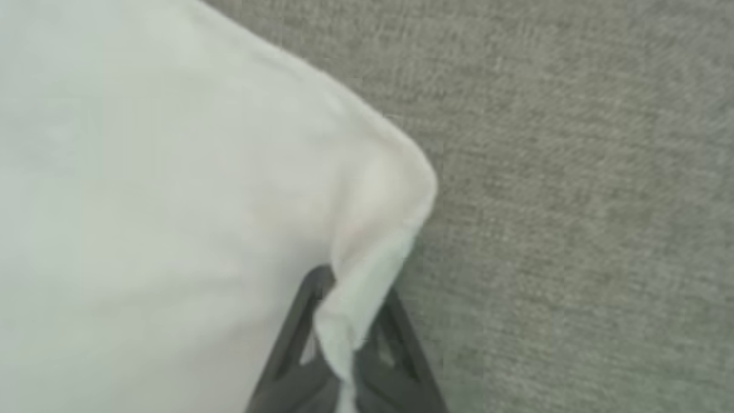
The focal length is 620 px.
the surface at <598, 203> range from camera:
9.5cm
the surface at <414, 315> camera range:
9.6cm
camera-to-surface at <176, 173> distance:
9.8cm
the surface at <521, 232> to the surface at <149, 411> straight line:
6.6cm
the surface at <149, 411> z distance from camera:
9.8cm
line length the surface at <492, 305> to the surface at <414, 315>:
1.2cm
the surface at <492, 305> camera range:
9.6cm
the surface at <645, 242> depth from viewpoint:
9.4cm
